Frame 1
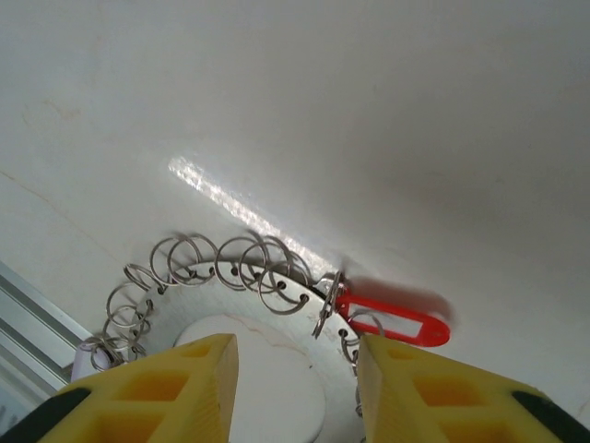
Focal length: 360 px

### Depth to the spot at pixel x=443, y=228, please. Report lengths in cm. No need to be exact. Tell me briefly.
The spot at pixel x=443, y=228 sits about 14 centimetres away.

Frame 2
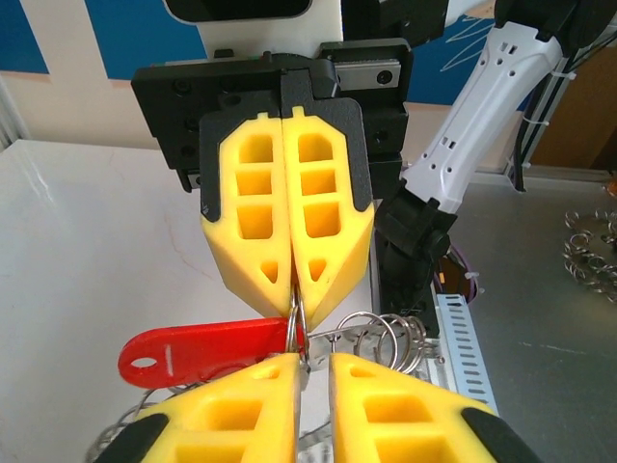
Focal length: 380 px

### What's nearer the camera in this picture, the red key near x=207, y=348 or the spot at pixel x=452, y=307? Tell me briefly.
The red key near x=207, y=348, by the look of it.

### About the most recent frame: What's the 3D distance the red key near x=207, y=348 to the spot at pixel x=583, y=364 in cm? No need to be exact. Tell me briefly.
About 52 centimetres apart.

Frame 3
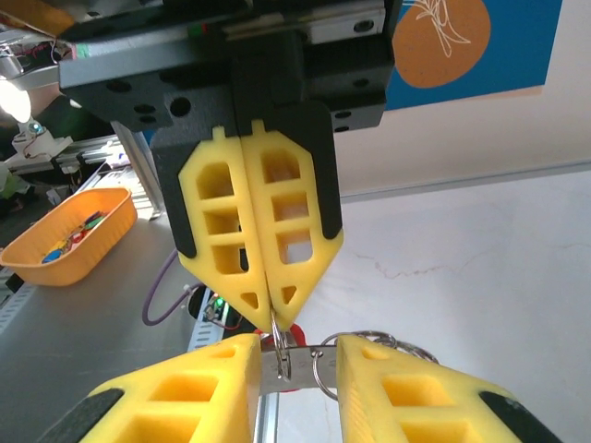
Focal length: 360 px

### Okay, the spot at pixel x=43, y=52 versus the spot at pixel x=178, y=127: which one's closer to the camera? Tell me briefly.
The spot at pixel x=178, y=127 sits closer.

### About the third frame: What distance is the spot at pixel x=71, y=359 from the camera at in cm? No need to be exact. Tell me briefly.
I'd estimate 51 centimetres.

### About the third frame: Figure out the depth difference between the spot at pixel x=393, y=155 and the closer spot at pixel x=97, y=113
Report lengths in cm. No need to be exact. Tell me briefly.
Roughly 63 centimetres farther from the camera.

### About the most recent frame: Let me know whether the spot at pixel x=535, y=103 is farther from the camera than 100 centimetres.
no

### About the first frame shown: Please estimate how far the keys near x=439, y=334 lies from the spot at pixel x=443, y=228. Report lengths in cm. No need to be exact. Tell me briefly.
That's roughly 4 centimetres.

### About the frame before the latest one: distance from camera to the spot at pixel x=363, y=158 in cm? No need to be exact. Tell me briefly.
I'd say 11 centimetres.

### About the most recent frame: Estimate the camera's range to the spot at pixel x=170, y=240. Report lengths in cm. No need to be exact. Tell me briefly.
70 centimetres from the camera.

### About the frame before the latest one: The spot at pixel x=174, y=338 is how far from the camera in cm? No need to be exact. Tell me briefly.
Somewhere near 10 centimetres.

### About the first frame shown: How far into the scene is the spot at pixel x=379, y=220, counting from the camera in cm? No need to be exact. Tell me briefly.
Close to 15 centimetres.

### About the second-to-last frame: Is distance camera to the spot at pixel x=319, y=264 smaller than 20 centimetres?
yes

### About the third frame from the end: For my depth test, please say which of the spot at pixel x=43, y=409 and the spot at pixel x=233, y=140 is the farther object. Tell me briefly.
the spot at pixel x=233, y=140

